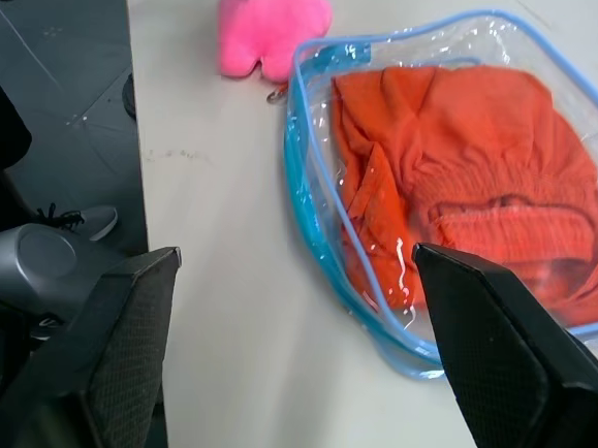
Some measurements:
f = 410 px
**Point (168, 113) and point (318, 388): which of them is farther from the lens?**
The more distant is point (168, 113).

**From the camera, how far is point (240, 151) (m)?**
It's roughly 0.302 metres from the lens.

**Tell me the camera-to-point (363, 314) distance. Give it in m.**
Depth: 0.225 metres.

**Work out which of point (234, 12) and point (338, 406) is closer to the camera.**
Point (338, 406) is closer to the camera.

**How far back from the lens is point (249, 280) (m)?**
That's 0.243 metres.

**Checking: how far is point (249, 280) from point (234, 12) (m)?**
The distance is about 0.227 metres.

